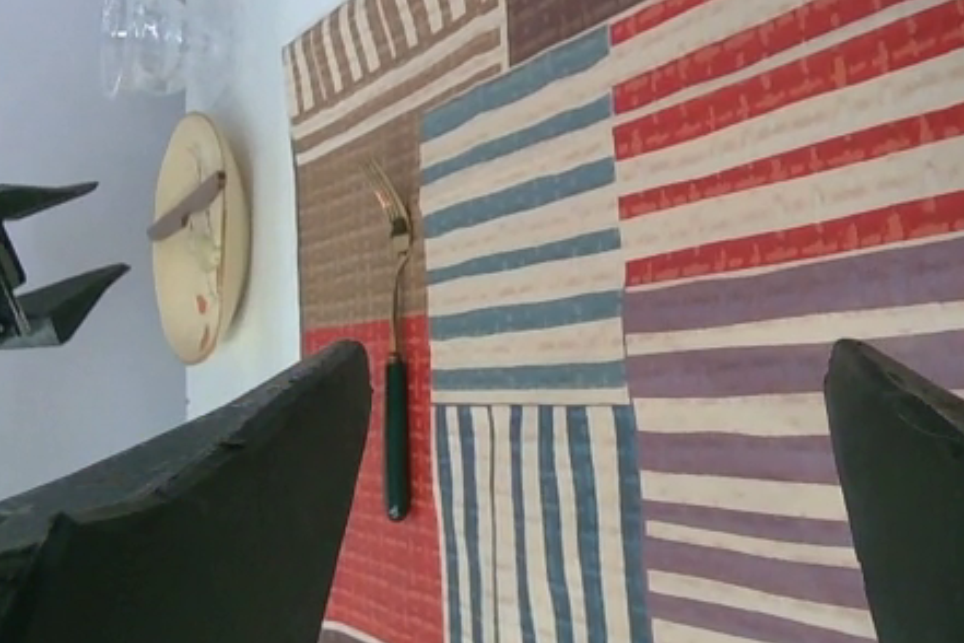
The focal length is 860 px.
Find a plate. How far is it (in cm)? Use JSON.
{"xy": [197, 232], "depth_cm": 70.7}
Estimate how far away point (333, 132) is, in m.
0.53
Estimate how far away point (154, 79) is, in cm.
64.6
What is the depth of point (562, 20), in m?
0.36
